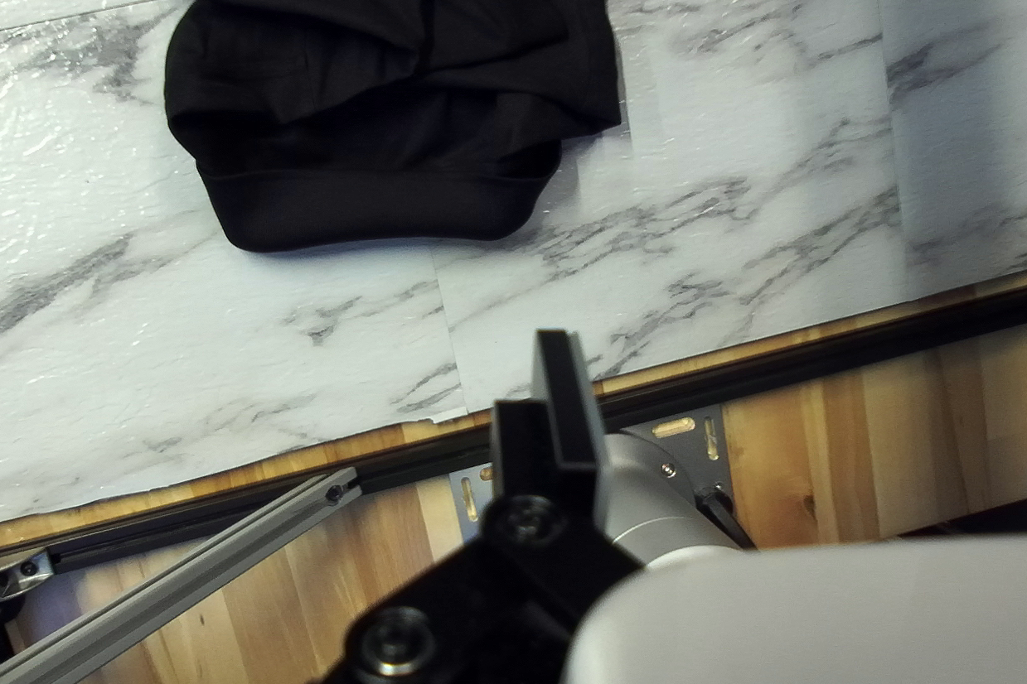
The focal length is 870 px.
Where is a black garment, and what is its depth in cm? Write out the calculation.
Pixel: (391, 49)
Opposite edges: (167, 78), (613, 53)
Size in the image = √((613 − 167)² + (78 − 53)²) = 447 px
True size ≈ 25.1 cm
Depth = focal length × true size / size in the image = 870 × 25.1 / 447 = 48.9 cm
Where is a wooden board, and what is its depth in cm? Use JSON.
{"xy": [878, 450], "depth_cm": 61.1}
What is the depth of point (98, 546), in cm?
52.6
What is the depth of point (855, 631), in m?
0.07
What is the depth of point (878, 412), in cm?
60.5
